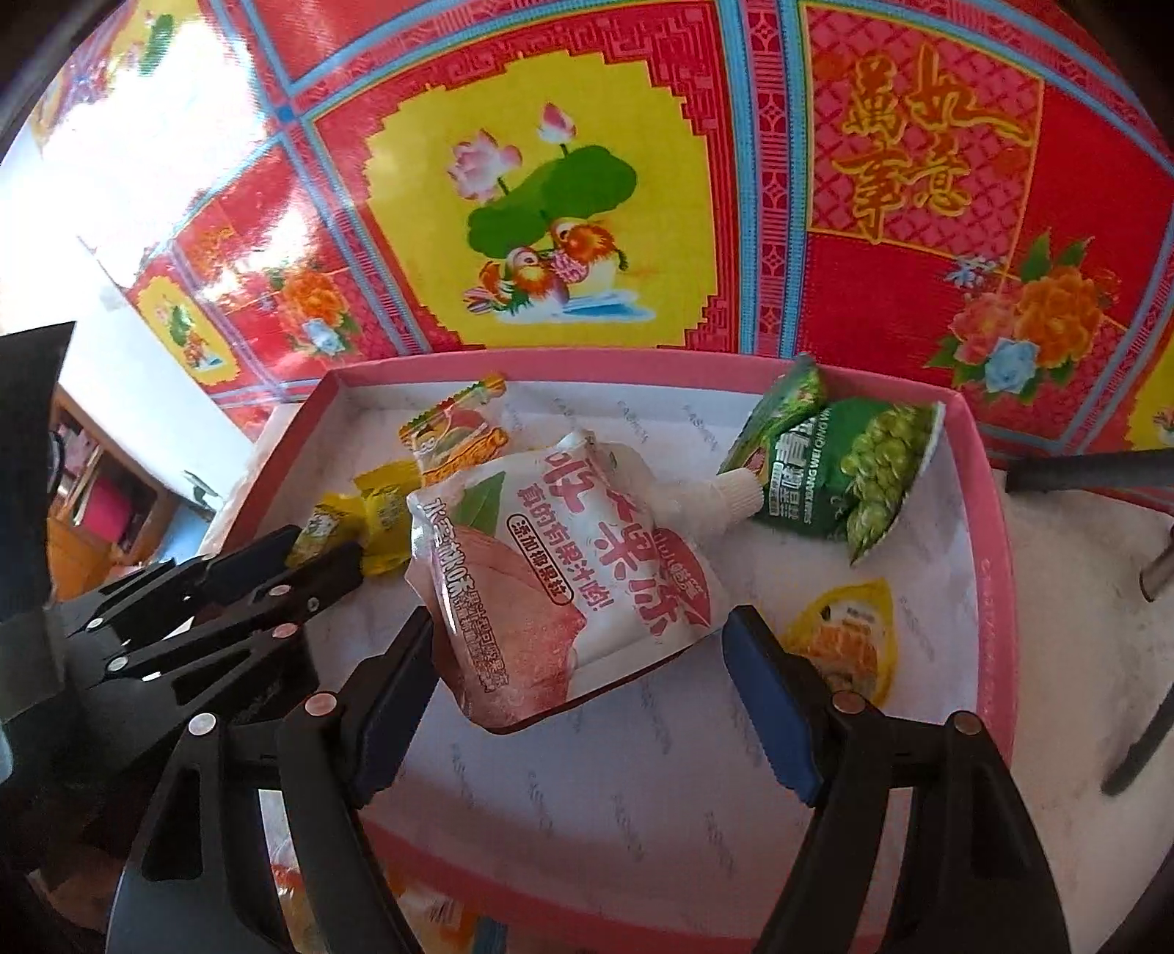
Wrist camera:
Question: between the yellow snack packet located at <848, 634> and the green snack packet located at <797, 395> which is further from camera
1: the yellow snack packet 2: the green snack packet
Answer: 2

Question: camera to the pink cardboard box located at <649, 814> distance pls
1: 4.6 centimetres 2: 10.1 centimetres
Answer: 2

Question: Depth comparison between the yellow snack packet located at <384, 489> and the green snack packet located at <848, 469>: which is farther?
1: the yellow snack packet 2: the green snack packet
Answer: 1

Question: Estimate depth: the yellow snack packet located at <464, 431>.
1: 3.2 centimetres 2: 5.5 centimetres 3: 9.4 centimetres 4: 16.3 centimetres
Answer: 4

